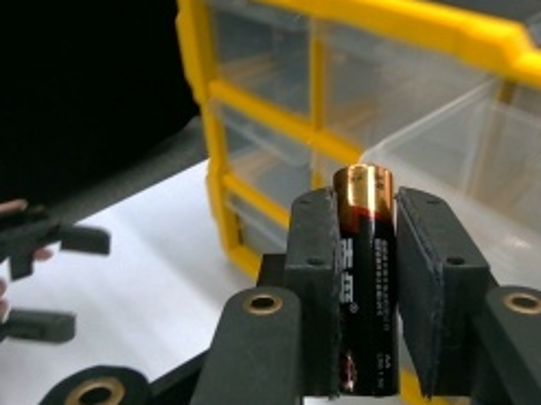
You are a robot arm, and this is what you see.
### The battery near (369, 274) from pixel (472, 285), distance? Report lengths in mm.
approx. 27 millimeters

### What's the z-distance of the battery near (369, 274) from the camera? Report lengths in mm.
approx. 96 millimeters

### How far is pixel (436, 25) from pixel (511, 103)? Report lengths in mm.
approx. 50 millimeters

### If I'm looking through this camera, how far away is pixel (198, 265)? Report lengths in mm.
approx. 537 millimeters

